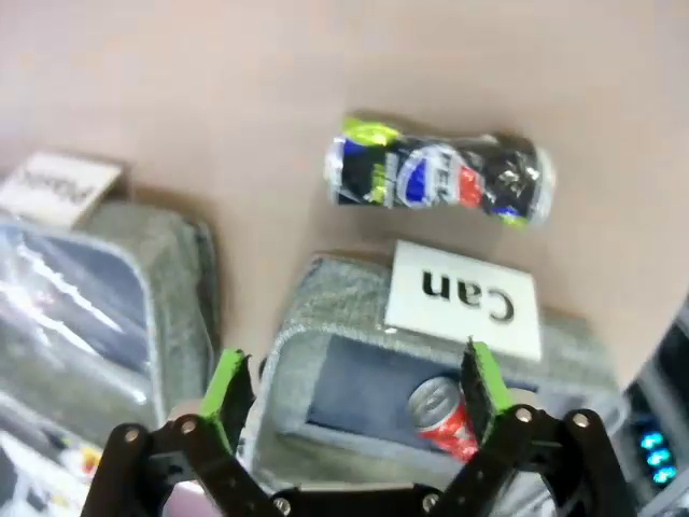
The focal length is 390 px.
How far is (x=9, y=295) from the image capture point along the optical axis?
33.6 centimetres

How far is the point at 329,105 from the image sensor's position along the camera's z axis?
252 millimetres

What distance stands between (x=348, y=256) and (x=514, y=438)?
0.21 metres

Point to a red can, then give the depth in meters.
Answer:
[441, 414], 0.305 meters

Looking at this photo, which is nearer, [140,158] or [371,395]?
[140,158]

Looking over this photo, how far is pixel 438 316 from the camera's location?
24.5 centimetres

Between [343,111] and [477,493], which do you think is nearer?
[477,493]

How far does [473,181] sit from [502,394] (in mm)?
138

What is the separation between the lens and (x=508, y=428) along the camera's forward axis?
4.09 inches

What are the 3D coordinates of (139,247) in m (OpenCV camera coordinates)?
(-0.133, -0.012, 0.231)

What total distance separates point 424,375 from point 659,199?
0.26 metres

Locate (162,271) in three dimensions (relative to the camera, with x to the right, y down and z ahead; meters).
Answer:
(-0.119, 0.004, 0.237)

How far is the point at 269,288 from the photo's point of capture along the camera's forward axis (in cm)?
32.4

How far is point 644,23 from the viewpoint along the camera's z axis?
186 mm

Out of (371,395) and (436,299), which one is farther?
(371,395)

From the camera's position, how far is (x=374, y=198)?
229 mm

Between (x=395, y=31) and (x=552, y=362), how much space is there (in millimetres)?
245

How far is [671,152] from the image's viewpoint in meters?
0.23
